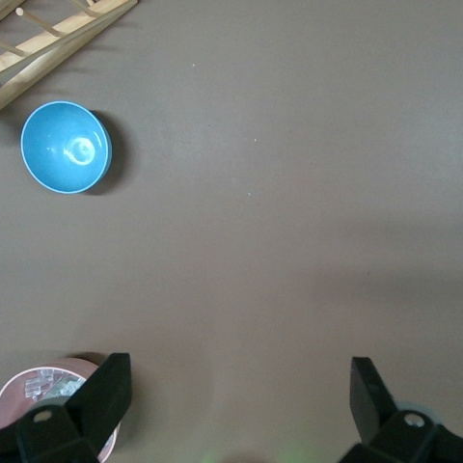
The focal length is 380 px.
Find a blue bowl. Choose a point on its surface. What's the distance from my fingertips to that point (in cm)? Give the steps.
Where the fingertips would meet: pixel (242, 377), depth ~ 16.4 cm
Blue bowl: pixel (66, 145), depth ~ 59.2 cm
Forward = object depth - fingertip depth = 59.2 - 16.4 = 42.8 cm
Right of the fingertips ~ -30.8 cm
Down from the fingertips ~ -20.7 cm
Straight-line distance = sqrt(forward**2 + right**2 + down**2) = sqrt(42.8**2 + (-30.8)**2 + (-20.7)**2) = 56.6 cm
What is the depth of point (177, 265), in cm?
63.5
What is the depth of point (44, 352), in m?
0.672
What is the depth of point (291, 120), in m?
0.589
